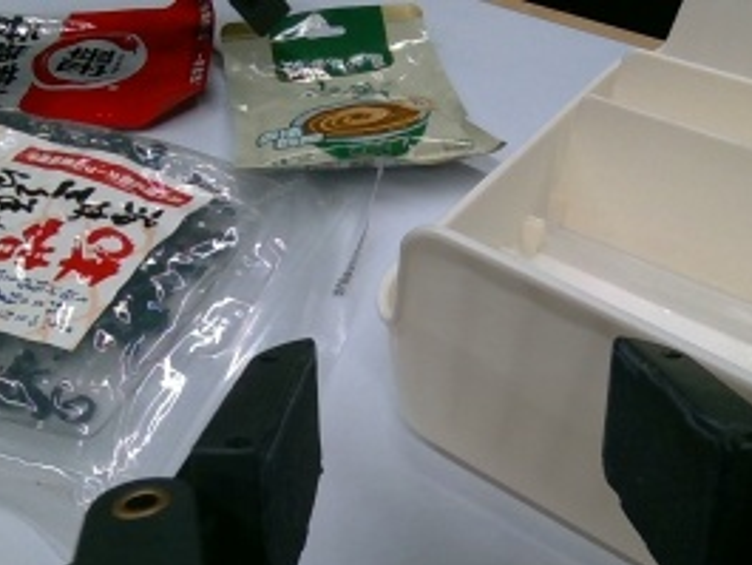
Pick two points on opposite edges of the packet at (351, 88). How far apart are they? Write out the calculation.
Actual size: about 13.2 cm
Edge pixels: (230, 99), (447, 80)
Apparent size = sqrt((447 - 230)^2 + (99 - 80)^2) = 218 px
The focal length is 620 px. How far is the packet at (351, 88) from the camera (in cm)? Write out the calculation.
Distance from the camera = focal length * actual size / apparent size = 620 * 13.2 / 218 = 37.5 cm
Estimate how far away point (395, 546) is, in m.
0.180
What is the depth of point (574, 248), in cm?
26.7
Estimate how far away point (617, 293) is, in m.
0.250
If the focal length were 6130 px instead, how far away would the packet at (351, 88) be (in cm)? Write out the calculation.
Distance from the camera = focal length * actual size / apparent size = 6130 * 13.2 / 218 = 371.2 cm
